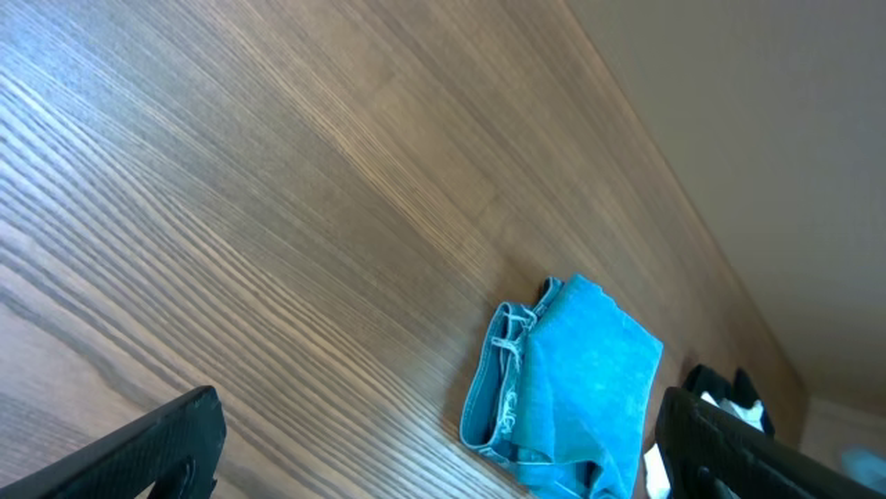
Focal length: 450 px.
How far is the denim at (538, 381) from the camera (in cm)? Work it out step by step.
Actual size: about 18.8 cm
Edge pixels: (477, 369), (645, 404)
Apparent size = sqrt((645 - 477)^2 + (404 - 369)^2) = 172 px
Depth = focal length * actual size / apparent size = 450 * 18.8 / 172 = 49.2 cm
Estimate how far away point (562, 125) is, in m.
0.558
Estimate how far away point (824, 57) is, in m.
0.467
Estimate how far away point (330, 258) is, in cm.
38.6
